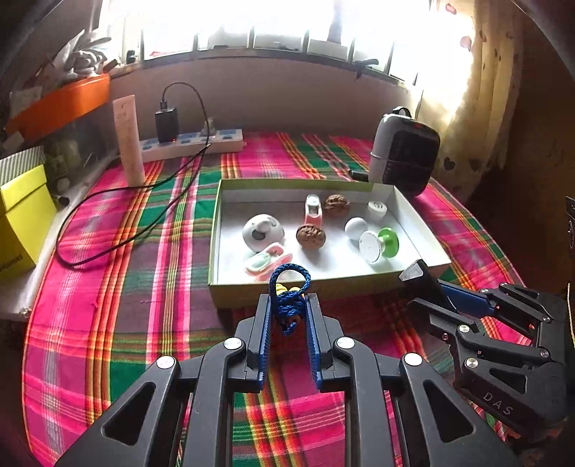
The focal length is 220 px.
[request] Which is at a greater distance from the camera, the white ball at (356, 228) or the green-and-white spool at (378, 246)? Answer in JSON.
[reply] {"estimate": "white ball"}
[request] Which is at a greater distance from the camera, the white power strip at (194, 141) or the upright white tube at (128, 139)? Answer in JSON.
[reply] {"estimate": "white power strip"}
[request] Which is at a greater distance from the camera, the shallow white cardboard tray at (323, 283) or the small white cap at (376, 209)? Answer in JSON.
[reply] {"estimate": "small white cap"}
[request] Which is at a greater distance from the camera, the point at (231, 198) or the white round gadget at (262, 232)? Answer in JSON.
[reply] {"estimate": "point at (231, 198)"}
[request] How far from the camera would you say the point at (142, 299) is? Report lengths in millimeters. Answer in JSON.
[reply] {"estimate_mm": 164}
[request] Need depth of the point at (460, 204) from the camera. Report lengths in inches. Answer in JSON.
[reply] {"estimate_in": 14.8}
